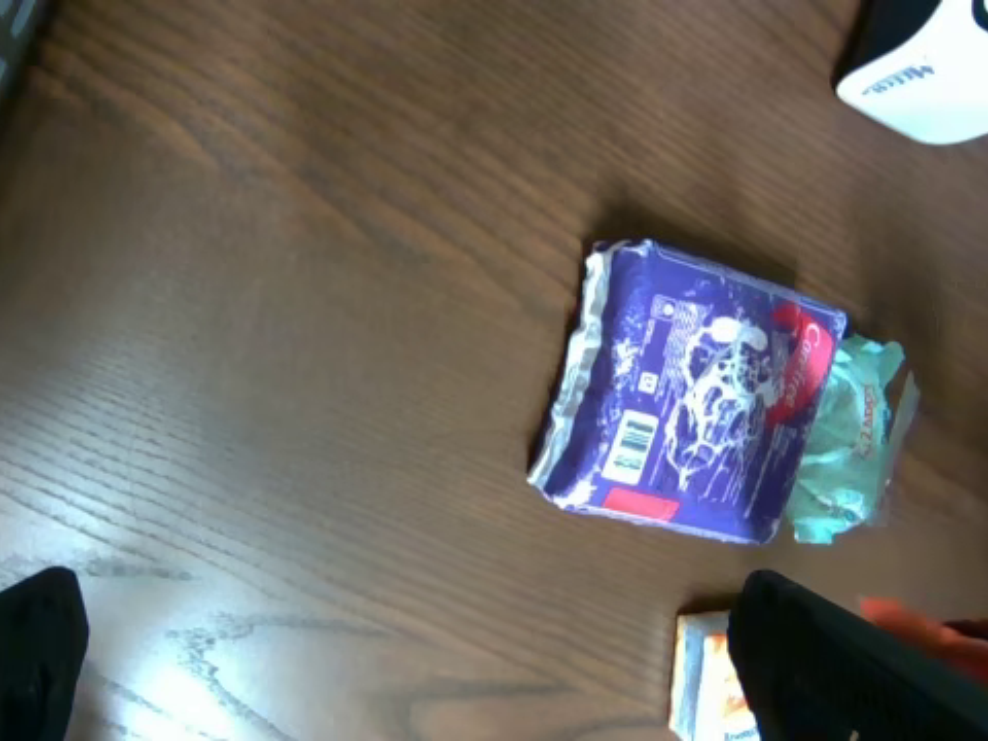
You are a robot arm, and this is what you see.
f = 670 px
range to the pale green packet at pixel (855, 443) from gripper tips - 34.8 centimetres
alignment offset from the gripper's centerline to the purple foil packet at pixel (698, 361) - 13.3 centimetres to the right; 5.6 centimetres down
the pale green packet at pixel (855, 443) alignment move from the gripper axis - 23.7 centimetres to the right; 11.5 centimetres down
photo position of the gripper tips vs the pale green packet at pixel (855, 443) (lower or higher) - lower
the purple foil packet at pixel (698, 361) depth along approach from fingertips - 20.3 centimetres
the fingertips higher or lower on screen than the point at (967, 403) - lower
